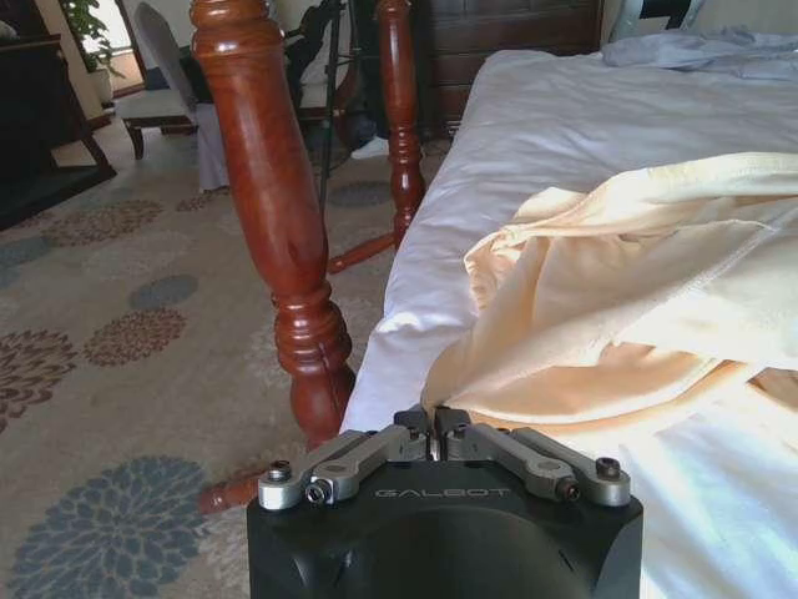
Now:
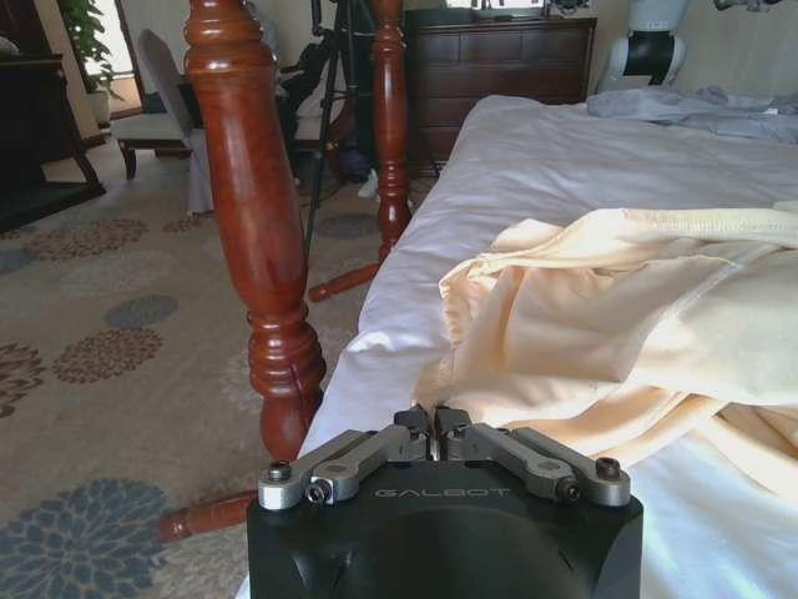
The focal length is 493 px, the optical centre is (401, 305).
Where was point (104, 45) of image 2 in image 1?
[100, 21]
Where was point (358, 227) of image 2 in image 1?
[370, 195]
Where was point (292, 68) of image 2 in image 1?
[292, 32]
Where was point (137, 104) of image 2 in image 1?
[139, 80]
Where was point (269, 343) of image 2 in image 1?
[295, 324]
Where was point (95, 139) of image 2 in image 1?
[100, 119]
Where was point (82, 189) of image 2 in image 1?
[93, 172]
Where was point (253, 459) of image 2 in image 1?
[284, 433]
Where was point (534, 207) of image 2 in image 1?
[554, 172]
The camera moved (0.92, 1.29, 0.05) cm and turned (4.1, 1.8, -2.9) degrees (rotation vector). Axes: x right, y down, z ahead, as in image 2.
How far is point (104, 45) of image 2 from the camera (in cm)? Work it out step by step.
Same point in image 1: (100, 21)
Lens distortion: small
Corrected for the turn = (100, 21) rotated by (-4.1, -1.8, 2.9) degrees = (104, 47)
Shift in y = 47 - 45 = 2 px, too small to triangulate
Depth by eye ≈ 474.0 cm
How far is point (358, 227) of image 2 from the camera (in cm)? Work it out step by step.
Same point in image 1: (370, 195)
Lens distortion: small
Corrected for the turn = (370, 195) rotated by (-4.1, -1.8, 2.9) degrees = (360, 230)
Shift in y = 230 - 227 = 3 px, too small to triangulate
Depth by eye ≈ 244.5 cm
